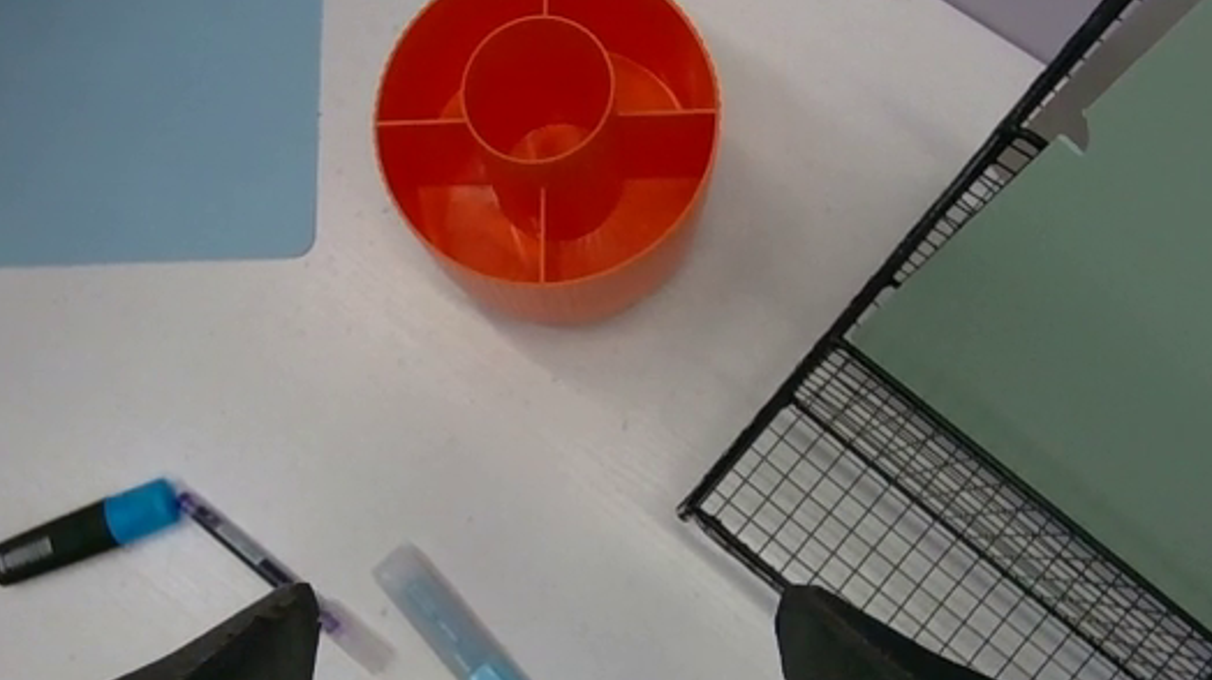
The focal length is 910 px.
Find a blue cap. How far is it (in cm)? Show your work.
Location: (146, 507)
Endpoints: (107, 524), (176, 498)
Apparent size = sqrt((176 - 107)^2 + (524 - 498)^2) = 74 px
Actual size: about 3.8 cm
Distance = focal length * actual size / apparent size = 910 * 3.8 / 74 = 46.7 cm
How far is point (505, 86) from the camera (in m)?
0.395
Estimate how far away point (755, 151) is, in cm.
47.1
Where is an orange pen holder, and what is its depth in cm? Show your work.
Location: (549, 107)
Endpoints: (381, 93), (708, 175)
Apparent size = sqrt((708 - 381)^2 + (175 - 93)^2) = 337 px
Actual size: about 15.3 cm
Distance = focal length * actual size / apparent size = 910 * 15.3 / 337 = 41.3 cm
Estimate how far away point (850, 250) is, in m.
0.461
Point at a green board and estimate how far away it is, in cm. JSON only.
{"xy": [1092, 331], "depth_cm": 27.3}
